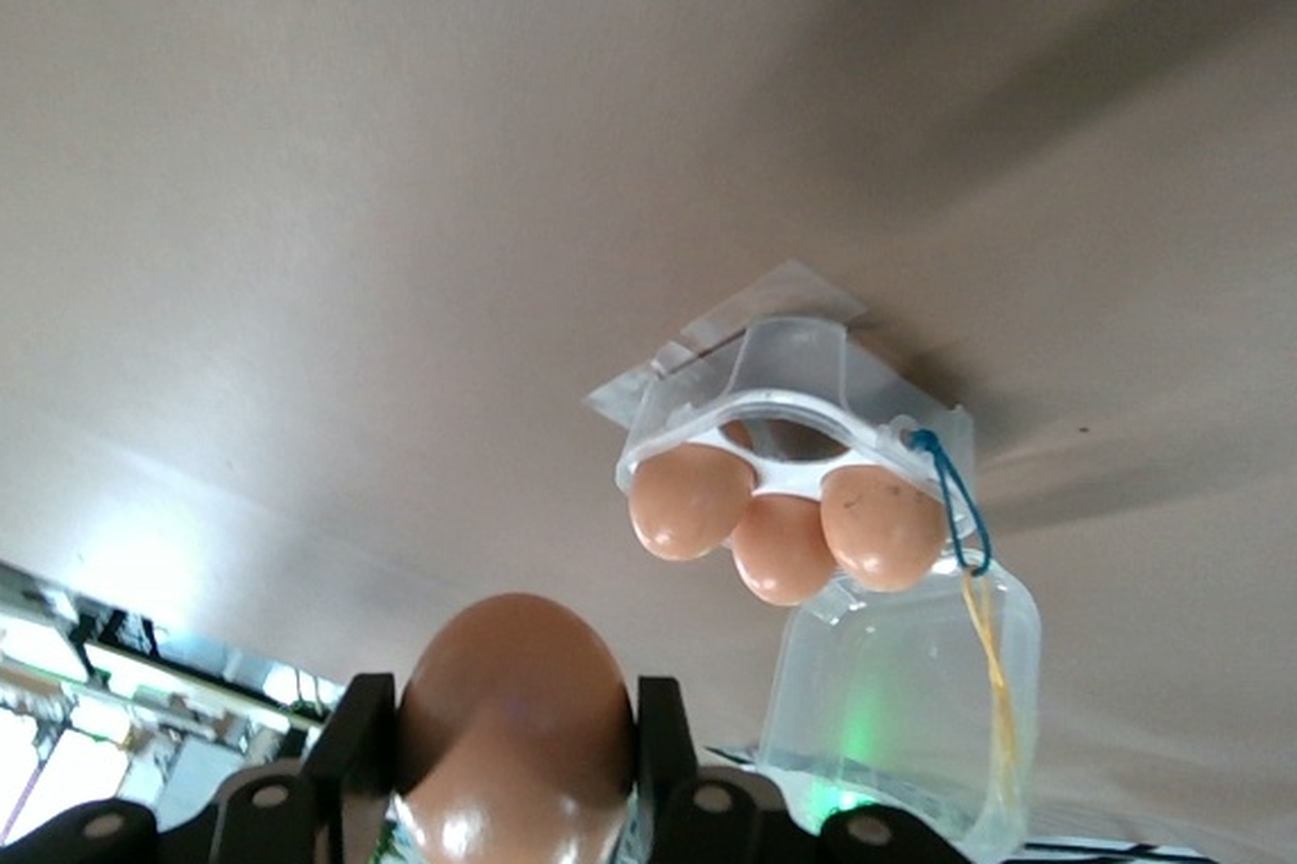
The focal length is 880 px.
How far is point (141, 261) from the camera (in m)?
0.36
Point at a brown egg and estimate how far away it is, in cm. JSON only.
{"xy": [880, 524], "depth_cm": 27.3}
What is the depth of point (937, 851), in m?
0.10
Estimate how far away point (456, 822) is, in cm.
14.3
